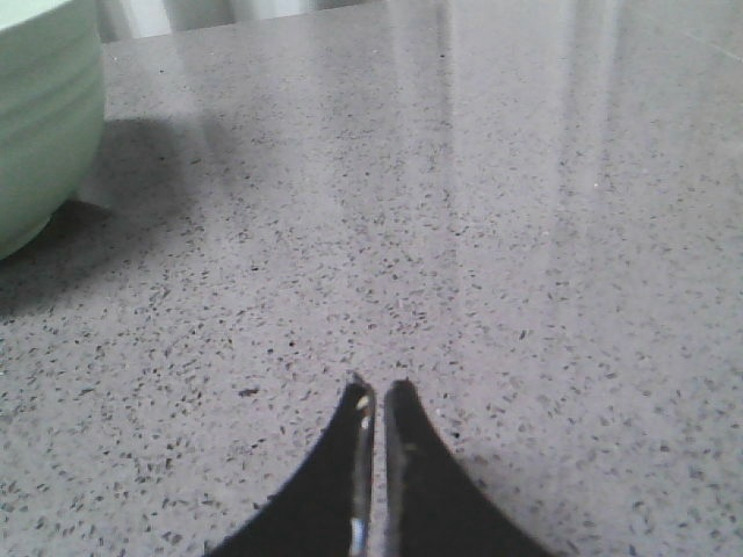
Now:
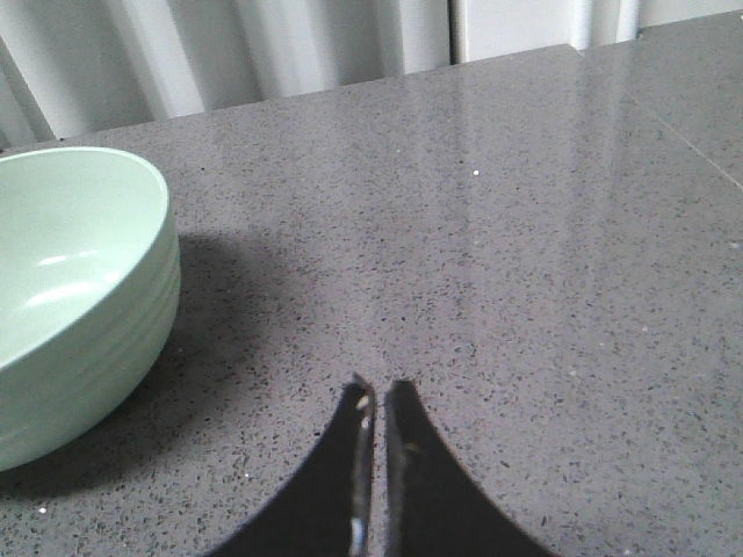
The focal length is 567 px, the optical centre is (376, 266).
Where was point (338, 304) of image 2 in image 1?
[294, 165]
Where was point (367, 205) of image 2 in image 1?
[336, 91]
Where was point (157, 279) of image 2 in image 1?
[60, 60]
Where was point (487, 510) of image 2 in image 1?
on the gripper
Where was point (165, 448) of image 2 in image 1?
[71, 286]
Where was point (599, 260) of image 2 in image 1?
[593, 120]
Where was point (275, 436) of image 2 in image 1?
[205, 273]
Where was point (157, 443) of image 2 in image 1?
[62, 282]
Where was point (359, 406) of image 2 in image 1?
on the gripper
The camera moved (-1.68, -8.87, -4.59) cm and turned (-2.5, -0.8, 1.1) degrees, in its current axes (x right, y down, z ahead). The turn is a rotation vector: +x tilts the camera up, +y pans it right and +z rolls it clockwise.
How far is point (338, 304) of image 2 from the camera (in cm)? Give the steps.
In image 1: (294, 165)
Lens distortion: small
With the camera's turn undone = (294, 165) rotated by (2.5, 0.8, -1.1) degrees = (299, 141)
Parallax in y = 141 - 304 = -163 px
Pixels from centre = 141 - 266 = -125 px
Depth = (focal length · move down - pixels from centre · move ahead) / parallax = (567 · (-8.87) - (-125) · (-4.59)) / (-163) = (-5029.29 - 573.75) / (-163) = -5603.04 / (-163) = 34.4 cm
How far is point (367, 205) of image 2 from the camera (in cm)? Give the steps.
In image 1: (336, 91)
Lens distortion: small
With the camera's turn undone = (336, 91) rotated by (2.5, 0.8, -1.1) degrees = (340, 64)
Parallax in y = 64 - 205 = -141 px
Pixels from centre = 64 - 266 = -202 px
Depth = (focal length · move down - pixels from centre · move ahead) / parallax = (567 · (-8.87) - (-202) · (-4.59)) / (-141) = (-5029.29 - 927.18) / (-141) = -5956.47 / (-141) = 42.2 cm
